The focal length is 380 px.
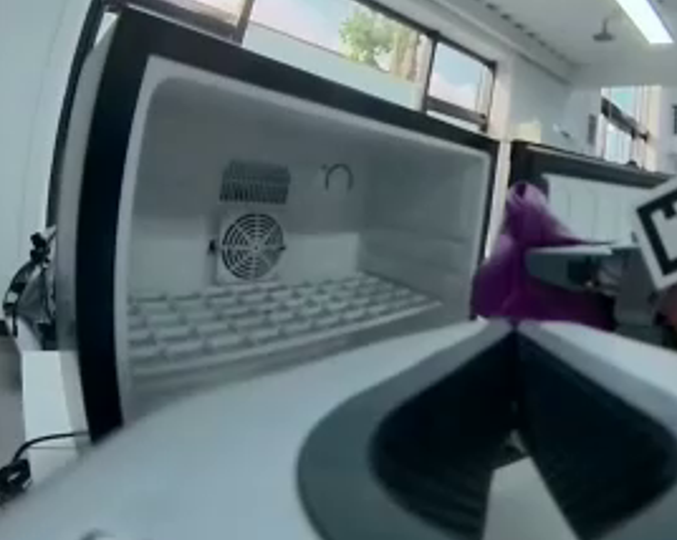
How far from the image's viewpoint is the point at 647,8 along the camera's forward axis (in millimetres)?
1326

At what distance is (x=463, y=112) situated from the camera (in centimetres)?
317.7

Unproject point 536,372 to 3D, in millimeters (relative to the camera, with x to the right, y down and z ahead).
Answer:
(49, 30, 95)

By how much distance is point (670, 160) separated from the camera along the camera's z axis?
2.542 meters

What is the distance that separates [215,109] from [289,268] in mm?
210

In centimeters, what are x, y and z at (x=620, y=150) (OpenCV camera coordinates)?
(276.2, -108.1, 296.3)

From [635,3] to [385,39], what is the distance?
1.941m

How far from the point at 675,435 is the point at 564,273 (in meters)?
0.243

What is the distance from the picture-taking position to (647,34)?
1.587 meters

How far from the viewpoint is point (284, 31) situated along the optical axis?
7.695 ft

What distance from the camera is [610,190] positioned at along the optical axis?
42.1cm

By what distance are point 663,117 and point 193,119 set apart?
401.3cm

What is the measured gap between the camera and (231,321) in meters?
0.372

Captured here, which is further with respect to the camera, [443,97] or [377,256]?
[443,97]

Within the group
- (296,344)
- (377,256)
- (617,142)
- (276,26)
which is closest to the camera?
(296,344)

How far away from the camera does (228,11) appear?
2.141 m

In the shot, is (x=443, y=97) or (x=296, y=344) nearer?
(x=296, y=344)

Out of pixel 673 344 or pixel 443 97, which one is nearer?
pixel 673 344

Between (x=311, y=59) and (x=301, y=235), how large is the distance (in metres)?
2.434

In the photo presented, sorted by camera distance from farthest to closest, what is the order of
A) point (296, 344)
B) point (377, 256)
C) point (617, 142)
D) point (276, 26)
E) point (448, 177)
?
point (617, 142) > point (276, 26) > point (377, 256) > point (448, 177) > point (296, 344)

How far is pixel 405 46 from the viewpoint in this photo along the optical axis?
110.04 inches

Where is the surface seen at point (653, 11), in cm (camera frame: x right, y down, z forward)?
(175.3, -145.6, 132.5)

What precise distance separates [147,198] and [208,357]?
17.8 centimetres
